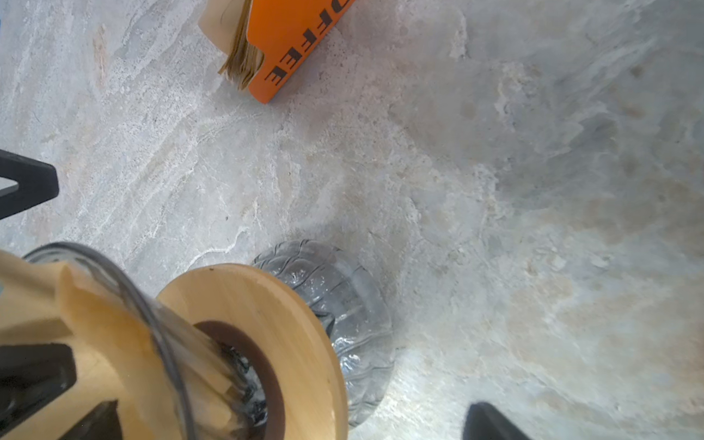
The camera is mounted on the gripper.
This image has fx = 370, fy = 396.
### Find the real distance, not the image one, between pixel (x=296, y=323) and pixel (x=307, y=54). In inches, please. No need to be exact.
7 in

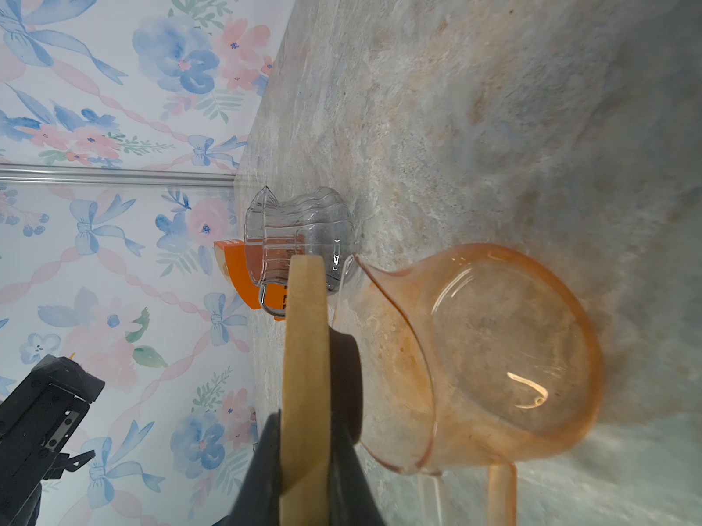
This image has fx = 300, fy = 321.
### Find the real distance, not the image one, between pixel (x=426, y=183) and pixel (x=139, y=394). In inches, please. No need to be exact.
32 in

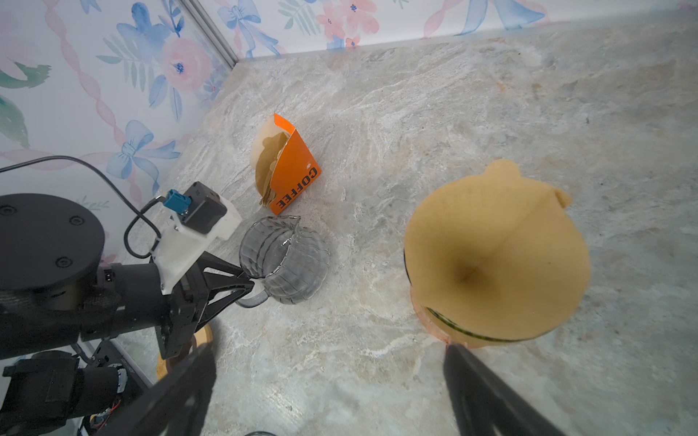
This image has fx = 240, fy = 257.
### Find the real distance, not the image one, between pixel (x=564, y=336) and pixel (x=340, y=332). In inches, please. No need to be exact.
9 in

